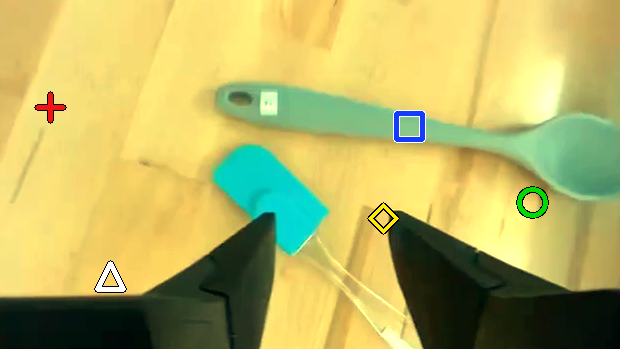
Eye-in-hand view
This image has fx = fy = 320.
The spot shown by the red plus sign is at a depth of 15.2 cm.
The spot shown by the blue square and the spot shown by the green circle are 11.1 cm apart.
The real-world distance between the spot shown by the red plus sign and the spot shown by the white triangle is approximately 8.6 cm.
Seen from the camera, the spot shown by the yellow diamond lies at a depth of 19.3 cm.
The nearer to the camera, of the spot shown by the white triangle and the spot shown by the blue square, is the spot shown by the white triangle.
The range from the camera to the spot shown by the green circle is 22.1 cm.
